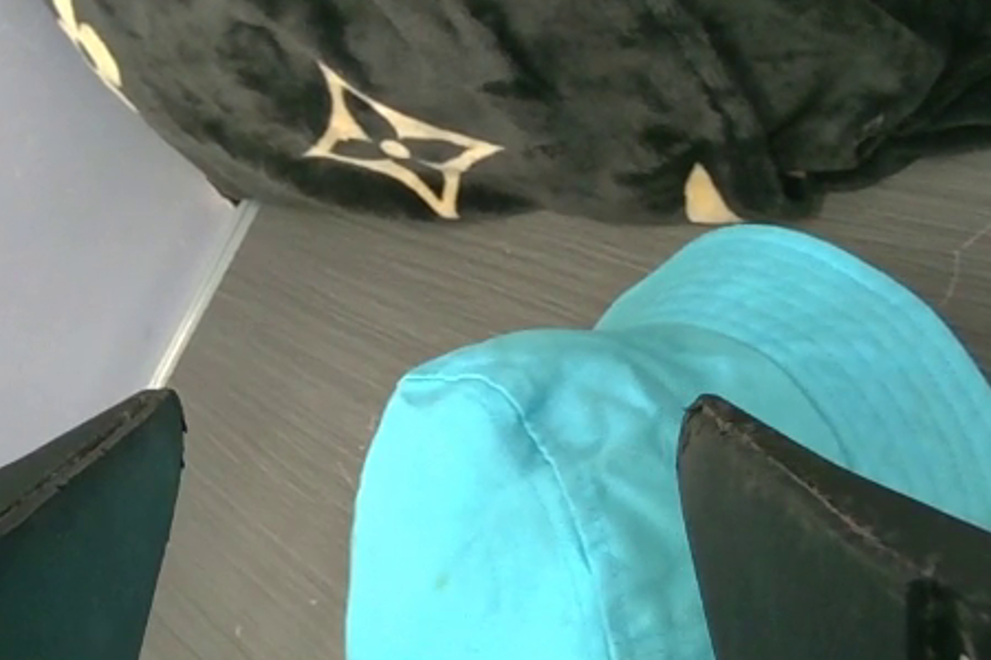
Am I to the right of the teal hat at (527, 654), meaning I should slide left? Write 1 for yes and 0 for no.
0
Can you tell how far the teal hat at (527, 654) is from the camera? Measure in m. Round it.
0.25
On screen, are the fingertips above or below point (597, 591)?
above
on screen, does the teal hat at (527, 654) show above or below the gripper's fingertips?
below
